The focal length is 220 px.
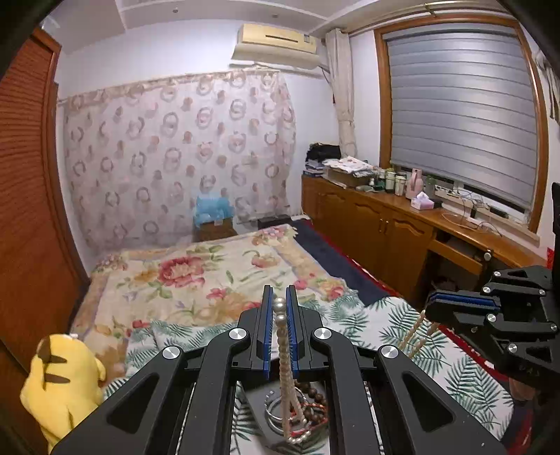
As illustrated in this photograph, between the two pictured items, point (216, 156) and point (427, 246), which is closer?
point (427, 246)

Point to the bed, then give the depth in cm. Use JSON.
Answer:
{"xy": [196, 277], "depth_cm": 102.6}

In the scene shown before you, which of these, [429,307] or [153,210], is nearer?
[429,307]

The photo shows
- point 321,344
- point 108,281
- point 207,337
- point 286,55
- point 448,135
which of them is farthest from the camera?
point 286,55

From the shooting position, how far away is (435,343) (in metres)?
0.324

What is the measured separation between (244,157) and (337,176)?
888 mm

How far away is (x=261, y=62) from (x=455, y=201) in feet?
6.836

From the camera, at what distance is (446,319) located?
0.332ft

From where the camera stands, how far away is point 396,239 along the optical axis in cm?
134.3

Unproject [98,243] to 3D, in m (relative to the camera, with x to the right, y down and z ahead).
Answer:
(-1.762, 0.047, 1.543)

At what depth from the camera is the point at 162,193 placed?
1718 mm

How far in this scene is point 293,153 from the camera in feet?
6.925

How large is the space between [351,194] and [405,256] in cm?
66.4

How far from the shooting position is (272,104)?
5.933 ft

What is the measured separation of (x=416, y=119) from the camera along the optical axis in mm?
1327

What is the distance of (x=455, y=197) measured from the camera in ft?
3.781

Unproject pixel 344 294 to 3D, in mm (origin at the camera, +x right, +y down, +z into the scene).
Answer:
(277, 244, 877)

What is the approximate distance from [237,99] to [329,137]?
3.615ft
